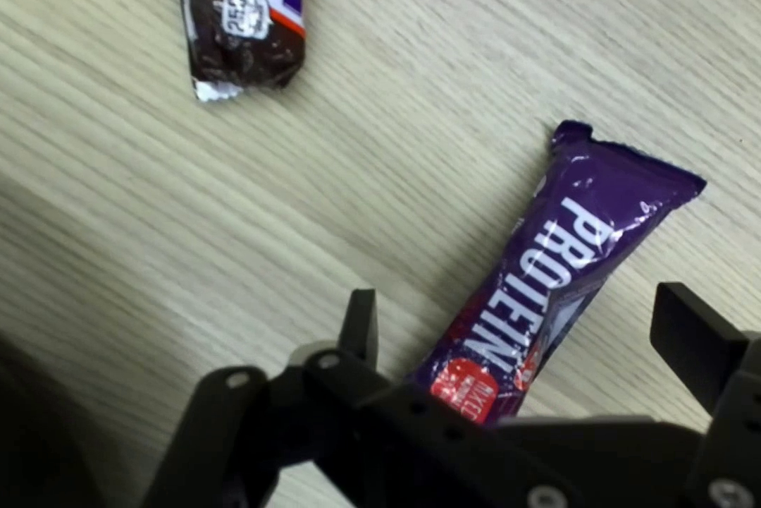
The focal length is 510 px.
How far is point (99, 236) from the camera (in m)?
0.172
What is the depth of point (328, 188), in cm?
17.5
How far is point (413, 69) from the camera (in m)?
0.171
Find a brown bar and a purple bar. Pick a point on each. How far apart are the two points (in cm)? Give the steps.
Brown bar: pixel (249, 42), depth ≈ 14.2 cm
Purple bar: pixel (526, 282), depth ≈ 15.4 cm
Difference across the image ≈ 10.4 cm
Depth difference = 15.4 - 14.2 = 1.2 cm
Distance = √(difference across the image² + depth difference²) = √(10.4² + 1.2²) = 10.5 cm
